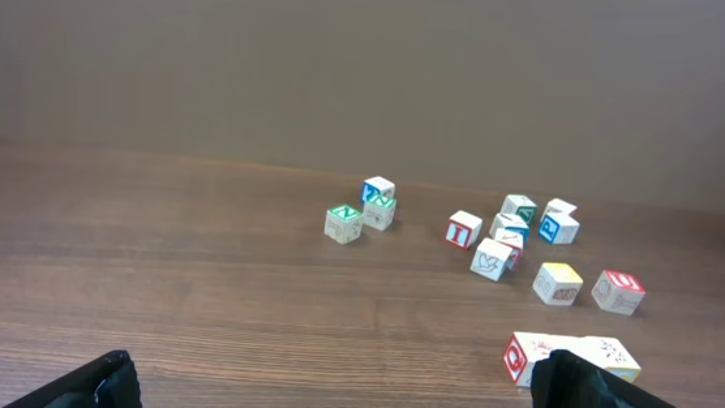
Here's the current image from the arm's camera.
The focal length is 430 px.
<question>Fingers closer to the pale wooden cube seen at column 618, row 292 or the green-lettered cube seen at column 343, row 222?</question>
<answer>the green-lettered cube</answer>
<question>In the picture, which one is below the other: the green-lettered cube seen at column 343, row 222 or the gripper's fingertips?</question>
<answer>the gripper's fingertips</answer>
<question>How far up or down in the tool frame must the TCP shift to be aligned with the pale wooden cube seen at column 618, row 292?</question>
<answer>16.8 cm down</answer>
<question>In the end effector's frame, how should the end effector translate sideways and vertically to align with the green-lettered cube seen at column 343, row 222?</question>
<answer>0.2 cm right; 12.4 cm down</answer>
